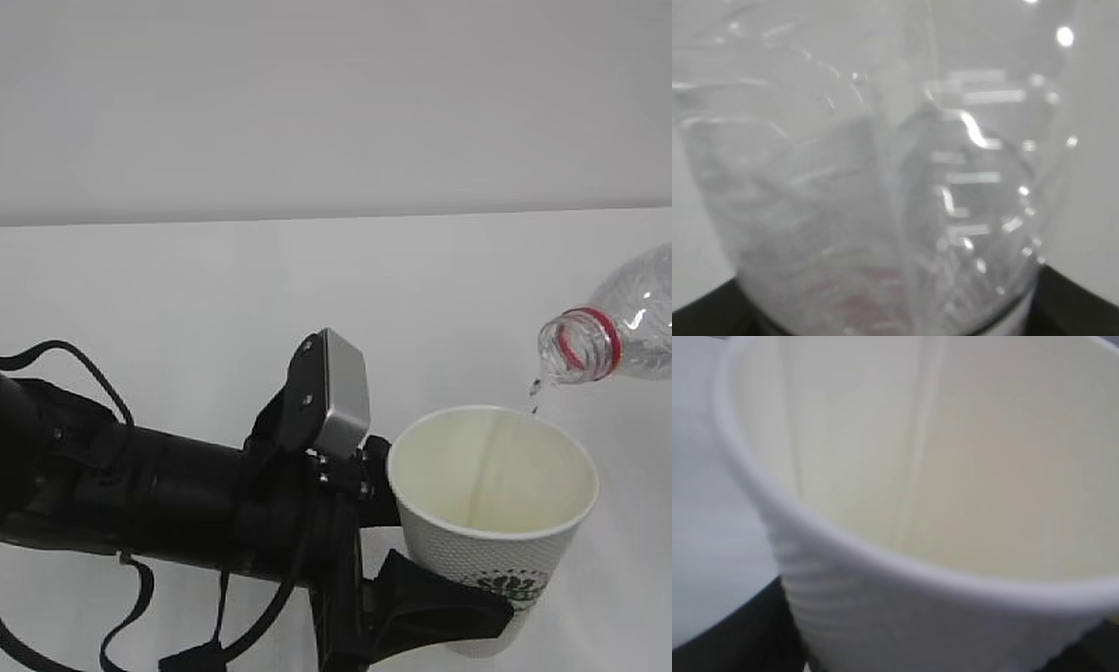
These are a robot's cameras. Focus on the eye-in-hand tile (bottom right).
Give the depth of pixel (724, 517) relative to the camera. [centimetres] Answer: 28.2 cm
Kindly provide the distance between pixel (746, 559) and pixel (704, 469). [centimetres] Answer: 9.7 cm
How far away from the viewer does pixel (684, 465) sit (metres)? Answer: 0.306 m
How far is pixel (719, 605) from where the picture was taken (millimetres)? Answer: 236 mm
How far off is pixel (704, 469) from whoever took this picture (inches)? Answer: 12.2 in
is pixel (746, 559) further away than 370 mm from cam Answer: no
